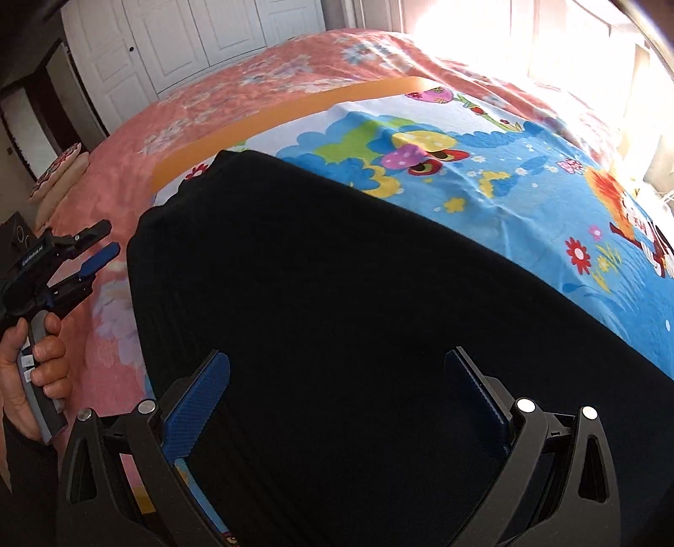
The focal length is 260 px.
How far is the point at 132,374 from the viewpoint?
0.155 m

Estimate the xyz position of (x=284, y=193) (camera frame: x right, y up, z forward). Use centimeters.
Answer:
(-4.1, 6.6, 18.7)

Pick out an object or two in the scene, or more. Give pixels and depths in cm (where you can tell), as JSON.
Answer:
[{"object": "bright cartoon sheet", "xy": [462, 167], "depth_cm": 23.1}, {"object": "small cushion", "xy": [59, 167]}, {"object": "pink floral bedspread", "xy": [252, 71], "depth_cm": 69.5}, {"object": "black pants", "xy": [337, 252], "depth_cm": 15.7}]

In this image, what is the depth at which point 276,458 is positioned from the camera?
102 millimetres

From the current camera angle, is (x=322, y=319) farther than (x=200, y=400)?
Yes

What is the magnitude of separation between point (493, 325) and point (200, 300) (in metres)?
0.177

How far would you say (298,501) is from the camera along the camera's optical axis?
89mm

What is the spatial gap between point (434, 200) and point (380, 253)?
0.096 metres

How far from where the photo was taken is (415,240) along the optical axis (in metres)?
0.150

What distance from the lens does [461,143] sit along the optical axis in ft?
0.859

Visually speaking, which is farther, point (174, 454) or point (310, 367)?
point (310, 367)

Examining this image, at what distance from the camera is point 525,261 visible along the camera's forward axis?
152mm

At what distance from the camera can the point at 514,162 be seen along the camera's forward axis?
232 mm

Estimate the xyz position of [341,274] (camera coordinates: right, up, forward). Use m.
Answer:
(0.001, 0.003, 0.150)

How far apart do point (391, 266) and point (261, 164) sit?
0.506 feet

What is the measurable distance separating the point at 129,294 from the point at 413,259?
0.264 m

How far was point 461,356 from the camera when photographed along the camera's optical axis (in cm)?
9.6

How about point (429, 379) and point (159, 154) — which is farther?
point (159, 154)
